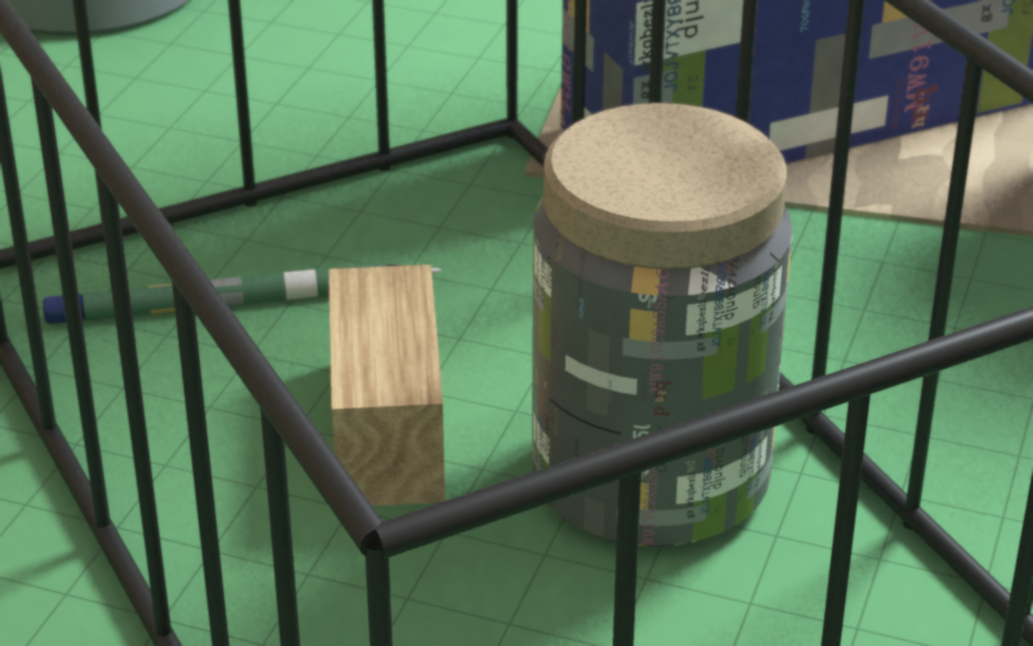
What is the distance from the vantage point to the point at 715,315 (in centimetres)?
57.1

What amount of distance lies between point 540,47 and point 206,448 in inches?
16.34

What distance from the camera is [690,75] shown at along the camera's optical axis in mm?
751

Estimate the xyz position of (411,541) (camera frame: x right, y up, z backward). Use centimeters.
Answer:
(-1.9, -3.9, -38.8)

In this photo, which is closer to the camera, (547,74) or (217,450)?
(217,450)

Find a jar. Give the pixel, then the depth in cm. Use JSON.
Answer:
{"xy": [658, 307], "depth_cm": 56.7}

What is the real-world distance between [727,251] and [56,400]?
23.5 centimetres

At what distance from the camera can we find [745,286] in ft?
1.874

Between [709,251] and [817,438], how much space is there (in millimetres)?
123

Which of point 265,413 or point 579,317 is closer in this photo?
point 265,413

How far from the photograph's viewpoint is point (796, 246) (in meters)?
0.752

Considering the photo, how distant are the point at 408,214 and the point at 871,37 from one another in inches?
7.01

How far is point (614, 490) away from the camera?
60.6cm

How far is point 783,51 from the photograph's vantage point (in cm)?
76.2

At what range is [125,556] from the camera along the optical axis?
608 mm

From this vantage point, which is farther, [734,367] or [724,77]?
[724,77]

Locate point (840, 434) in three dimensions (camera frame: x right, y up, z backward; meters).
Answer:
(0.098, -0.034, -0.654)

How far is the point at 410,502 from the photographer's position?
0.638 m
